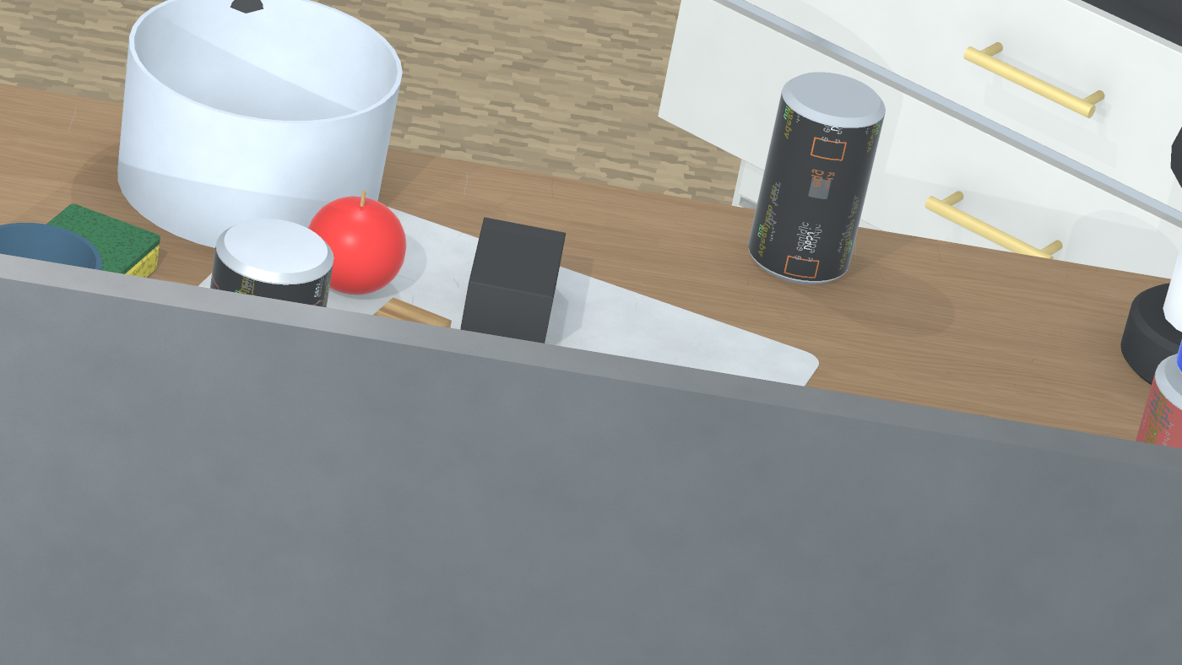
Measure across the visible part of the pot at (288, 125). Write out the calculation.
Real span ≈ 16.4 cm
Edge pixels: (122, 111), (389, 135)
Apparent span = √((389 - 122)² + (135 - 111)²) = 268 px
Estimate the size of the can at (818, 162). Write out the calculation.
Real span ≈ 13.4 cm
Edge pixels: (791, 281), (839, 74)
Apparent span = √((839 - 791)² + (281 - 74)²) = 212 px
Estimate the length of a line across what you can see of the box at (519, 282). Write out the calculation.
Real span ≈ 5.1 cm
Edge pixels: (471, 273), (555, 289)
Apparent span = √((555 - 471)² + (289 - 273)²) = 86 px
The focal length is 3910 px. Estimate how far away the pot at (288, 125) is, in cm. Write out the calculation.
Depth = focal length × real span / apparent span = 3910 × 16.4 / 268 = 239.3 cm
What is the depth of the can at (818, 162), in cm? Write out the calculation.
Depth = focal length × real span / apparent span = 3910 × 13.4 / 212 = 247.1 cm
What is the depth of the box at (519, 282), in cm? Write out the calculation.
Depth = focal length × real span / apparent span = 3910 × 5.1 / 86 = 231.9 cm
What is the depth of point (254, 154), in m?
2.36
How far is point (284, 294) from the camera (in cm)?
215.8
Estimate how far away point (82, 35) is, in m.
4.07
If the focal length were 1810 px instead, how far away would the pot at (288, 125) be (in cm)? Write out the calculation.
Depth = focal length × real span / apparent span = 1810 × 16.4 / 268 = 110.8 cm
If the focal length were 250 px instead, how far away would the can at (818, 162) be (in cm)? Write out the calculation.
Depth = focal length × real span / apparent span = 250 × 13.4 / 212 = 15.8 cm
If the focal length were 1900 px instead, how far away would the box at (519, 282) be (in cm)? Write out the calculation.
Depth = focal length × real span / apparent span = 1900 × 5.1 / 86 = 112.7 cm
